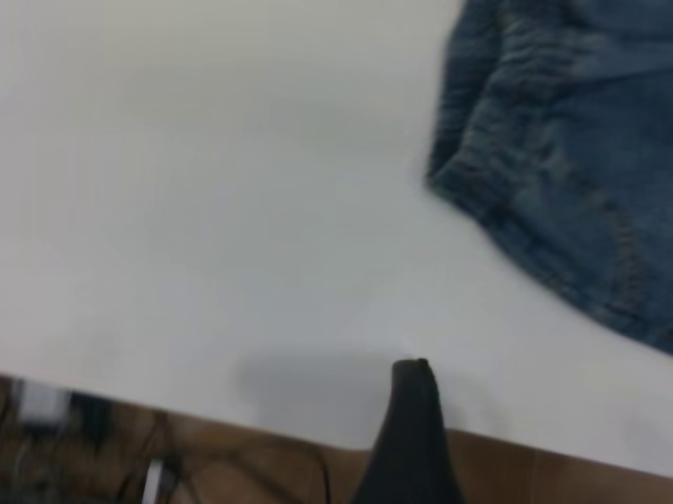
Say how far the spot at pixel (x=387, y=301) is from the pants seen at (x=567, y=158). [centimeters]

13.0cm.

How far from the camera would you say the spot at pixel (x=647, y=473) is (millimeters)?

360mm.

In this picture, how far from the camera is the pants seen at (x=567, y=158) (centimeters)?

36.5cm.

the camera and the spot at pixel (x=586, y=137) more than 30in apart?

No.

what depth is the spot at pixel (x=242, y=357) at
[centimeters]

36.5cm.

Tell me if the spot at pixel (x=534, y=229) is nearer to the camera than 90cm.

Yes.

